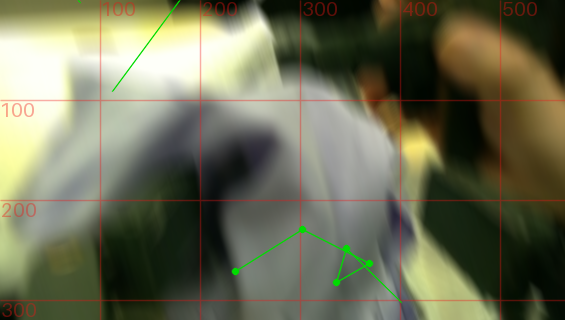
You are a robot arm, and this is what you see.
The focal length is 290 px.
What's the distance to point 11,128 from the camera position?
about 24.5 cm
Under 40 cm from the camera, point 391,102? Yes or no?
yes
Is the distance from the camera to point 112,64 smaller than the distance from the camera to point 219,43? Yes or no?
yes
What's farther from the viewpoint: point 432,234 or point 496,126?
point 496,126
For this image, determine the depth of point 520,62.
about 12.2 cm
